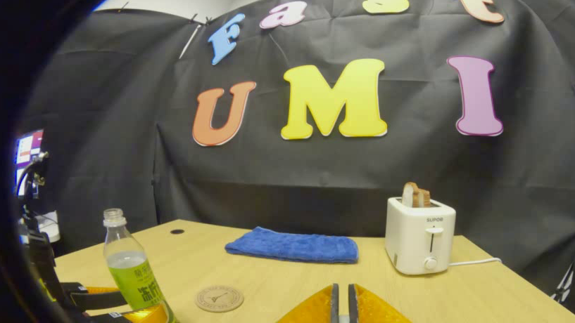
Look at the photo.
Operator: Find the depth of the toaster. Answer in a sentence.
Robot: The depth at the toaster is 14.3 inches.
Operator: Which is farther out, pixel (416, 239) or pixel (476, 96)? Answer in a sentence.
Robot: Between pixel (416, 239) and pixel (476, 96), the greater distance from the camera belongs to pixel (476, 96).
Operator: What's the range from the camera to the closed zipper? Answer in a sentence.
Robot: I can't find the closed zipper in this picture.
Operator: Pixel (499, 220): more than 12 inches from the lens or not?
Robot: Yes.
